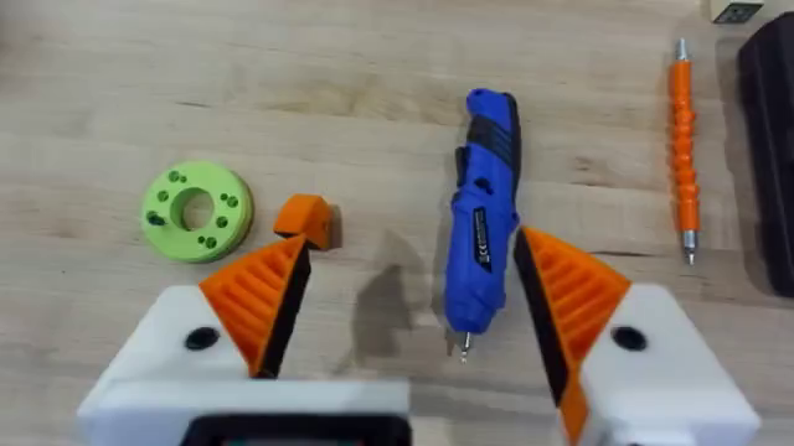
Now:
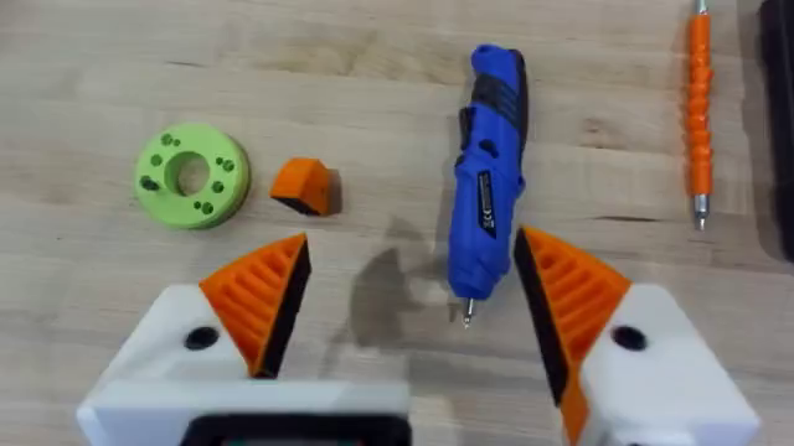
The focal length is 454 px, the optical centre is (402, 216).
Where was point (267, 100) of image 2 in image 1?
[271, 139]
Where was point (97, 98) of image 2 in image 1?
[107, 136]
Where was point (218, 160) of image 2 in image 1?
[223, 196]
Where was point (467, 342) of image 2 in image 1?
[464, 376]
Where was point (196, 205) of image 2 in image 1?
[200, 239]
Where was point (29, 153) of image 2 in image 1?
[38, 188]
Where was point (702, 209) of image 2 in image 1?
[691, 245]
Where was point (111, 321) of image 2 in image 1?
[111, 355]
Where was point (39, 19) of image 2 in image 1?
[55, 62]
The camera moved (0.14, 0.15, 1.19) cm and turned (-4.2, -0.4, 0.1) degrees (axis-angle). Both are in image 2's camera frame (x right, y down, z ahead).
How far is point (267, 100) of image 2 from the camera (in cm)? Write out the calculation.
In image 1: (271, 139)
Lens distortion: small
Without the rotation = (271, 139) rotated by (4.2, 0.4, -0.1) degrees = (272, 105)
Disparity in x = 272 - 267 = 5 px, too small to triangulate
Depth by eye ≈ 40.2 cm
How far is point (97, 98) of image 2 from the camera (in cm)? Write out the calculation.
In image 1: (107, 136)
Lens distortion: small
Without the rotation = (107, 136) rotated by (4.2, 0.4, -0.1) degrees = (107, 102)
Disparity in x = 107 - 97 = 10 px
Pixels from centre = 107 - 402 = -295 px
Depth = (focal length × move right - pixels from centre × move ahead) / disparity = (454 × 0.14 - (-295) × 1.19) / 10 = (63.56 - (-351.05)) / 10 = 414.61 / 10 = 41.5 cm
